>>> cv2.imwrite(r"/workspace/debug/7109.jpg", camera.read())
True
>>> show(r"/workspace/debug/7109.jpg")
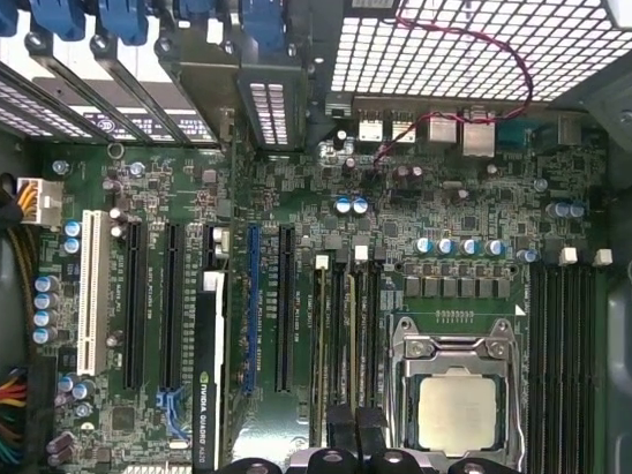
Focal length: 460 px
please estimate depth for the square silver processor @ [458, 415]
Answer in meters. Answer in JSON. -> {"estimate_m": 0.246}
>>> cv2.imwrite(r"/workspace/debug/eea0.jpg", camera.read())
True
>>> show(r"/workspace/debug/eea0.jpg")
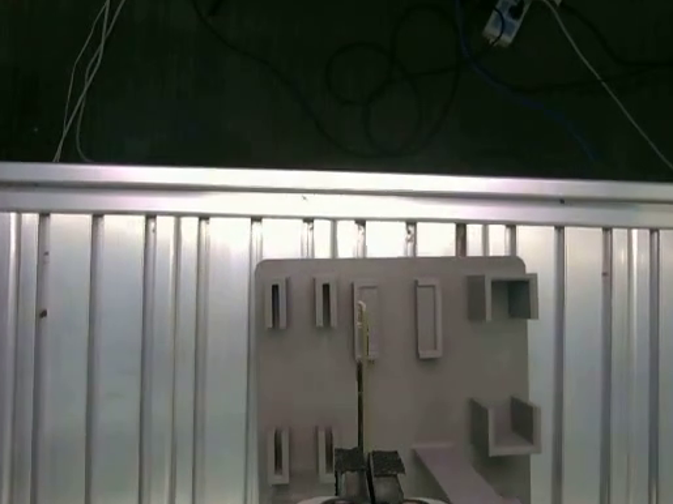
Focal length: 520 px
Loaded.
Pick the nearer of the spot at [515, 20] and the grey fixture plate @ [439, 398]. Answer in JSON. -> {"estimate": "grey fixture plate @ [439, 398]"}
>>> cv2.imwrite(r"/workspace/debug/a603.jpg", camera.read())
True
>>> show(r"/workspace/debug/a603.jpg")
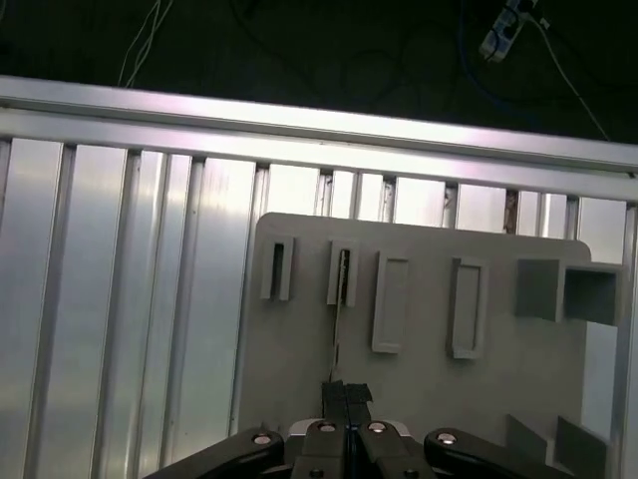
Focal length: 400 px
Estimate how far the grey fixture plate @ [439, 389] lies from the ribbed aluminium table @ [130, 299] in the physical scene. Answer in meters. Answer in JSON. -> {"estimate_m": 0.195}
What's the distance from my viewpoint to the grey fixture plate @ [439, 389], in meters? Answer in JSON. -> {"estimate_m": 0.236}
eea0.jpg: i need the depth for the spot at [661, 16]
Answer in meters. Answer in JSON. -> {"estimate_m": 1.336}
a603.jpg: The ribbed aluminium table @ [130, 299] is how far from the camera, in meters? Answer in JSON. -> {"estimate_m": 0.240}
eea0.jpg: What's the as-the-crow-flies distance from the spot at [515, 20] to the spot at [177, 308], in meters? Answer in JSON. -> {"estimate_m": 1.214}
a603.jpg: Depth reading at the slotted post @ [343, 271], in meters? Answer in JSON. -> {"estimate_m": 0.218}
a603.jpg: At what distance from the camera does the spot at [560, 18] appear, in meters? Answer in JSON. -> {"estimate_m": 1.118}
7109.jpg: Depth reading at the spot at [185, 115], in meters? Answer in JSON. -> {"estimate_m": 0.208}
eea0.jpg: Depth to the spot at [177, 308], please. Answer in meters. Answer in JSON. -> {"estimate_m": 0.390}
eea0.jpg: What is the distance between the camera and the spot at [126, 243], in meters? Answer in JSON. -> {"estimate_m": 0.390}
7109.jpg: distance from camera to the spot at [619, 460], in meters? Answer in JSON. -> {"estimate_m": 0.247}
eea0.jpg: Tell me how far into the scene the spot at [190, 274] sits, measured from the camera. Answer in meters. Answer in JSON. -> {"estimate_m": 0.392}
